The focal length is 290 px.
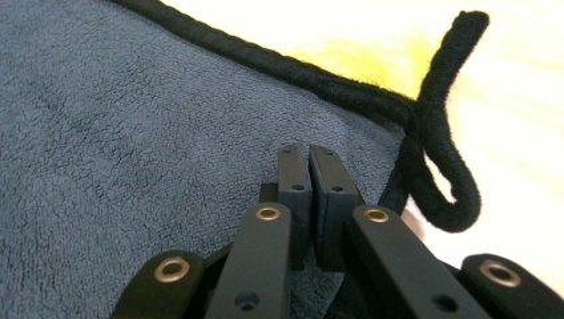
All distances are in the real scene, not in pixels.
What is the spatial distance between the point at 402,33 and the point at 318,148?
0.11 m

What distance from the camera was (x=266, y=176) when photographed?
10.2cm

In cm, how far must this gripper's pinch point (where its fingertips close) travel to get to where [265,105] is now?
3.4

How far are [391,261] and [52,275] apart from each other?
0.310 ft

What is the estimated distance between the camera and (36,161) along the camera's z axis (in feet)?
0.33

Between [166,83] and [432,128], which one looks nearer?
[432,128]

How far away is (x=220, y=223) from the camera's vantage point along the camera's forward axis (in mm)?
94

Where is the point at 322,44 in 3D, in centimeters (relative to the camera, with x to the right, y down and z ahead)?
(2.2, -6.1, 15.4)

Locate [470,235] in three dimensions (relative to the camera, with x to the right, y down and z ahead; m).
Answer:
(0.065, 0.026, 0.099)

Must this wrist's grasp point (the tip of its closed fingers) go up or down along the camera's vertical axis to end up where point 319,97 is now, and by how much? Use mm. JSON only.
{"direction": "up", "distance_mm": 33}

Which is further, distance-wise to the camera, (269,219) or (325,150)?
(325,150)

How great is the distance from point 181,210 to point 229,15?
0.13m

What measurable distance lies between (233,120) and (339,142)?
43 mm

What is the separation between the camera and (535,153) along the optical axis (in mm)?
130

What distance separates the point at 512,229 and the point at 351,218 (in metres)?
0.09

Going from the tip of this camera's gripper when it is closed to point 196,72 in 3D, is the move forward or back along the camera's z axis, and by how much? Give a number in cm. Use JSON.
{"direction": "forward", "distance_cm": 2.0}

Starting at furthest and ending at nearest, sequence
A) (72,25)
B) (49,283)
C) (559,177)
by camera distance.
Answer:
(72,25), (559,177), (49,283)

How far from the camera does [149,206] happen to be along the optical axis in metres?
0.10

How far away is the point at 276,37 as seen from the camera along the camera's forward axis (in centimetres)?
16.3

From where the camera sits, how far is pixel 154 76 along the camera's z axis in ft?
0.42

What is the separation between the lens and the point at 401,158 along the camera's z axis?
4.11 inches

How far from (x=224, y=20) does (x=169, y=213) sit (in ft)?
0.40

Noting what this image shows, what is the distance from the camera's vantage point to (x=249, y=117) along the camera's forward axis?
0.385 ft

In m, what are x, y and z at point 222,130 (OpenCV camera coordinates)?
(-0.023, -0.011, 0.112)

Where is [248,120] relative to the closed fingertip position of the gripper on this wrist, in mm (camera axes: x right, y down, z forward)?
(-22, -22, 4)

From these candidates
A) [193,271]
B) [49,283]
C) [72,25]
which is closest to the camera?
[193,271]
